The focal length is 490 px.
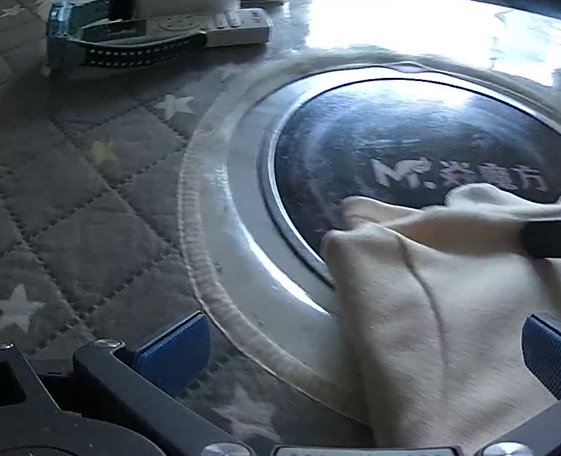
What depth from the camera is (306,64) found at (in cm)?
35.0

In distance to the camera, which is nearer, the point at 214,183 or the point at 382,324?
the point at 382,324

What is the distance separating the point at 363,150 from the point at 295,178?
5.0 centimetres

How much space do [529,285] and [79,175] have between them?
0.228 meters

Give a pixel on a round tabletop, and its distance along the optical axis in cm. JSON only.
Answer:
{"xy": [38, 209], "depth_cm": 22.6}

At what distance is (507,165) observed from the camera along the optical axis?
11.21 inches

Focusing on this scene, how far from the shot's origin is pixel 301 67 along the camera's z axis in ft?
1.130

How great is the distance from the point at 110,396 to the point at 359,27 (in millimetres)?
402

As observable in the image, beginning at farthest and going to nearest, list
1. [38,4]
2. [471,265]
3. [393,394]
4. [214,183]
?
[38,4], [214,183], [471,265], [393,394]

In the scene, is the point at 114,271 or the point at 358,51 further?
the point at 358,51

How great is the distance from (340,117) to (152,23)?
6.73 inches

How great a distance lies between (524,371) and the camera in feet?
0.513

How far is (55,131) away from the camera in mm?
270

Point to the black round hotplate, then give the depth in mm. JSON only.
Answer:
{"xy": [429, 142], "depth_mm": 296}

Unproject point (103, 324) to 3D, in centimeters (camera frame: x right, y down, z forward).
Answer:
(-7.2, 3.9, 18.5)

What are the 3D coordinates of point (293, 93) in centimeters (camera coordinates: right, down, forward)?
(0.8, -9.0, 31.9)

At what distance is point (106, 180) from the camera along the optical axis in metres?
0.244

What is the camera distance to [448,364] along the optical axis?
0.152 m

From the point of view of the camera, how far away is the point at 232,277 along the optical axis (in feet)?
0.684
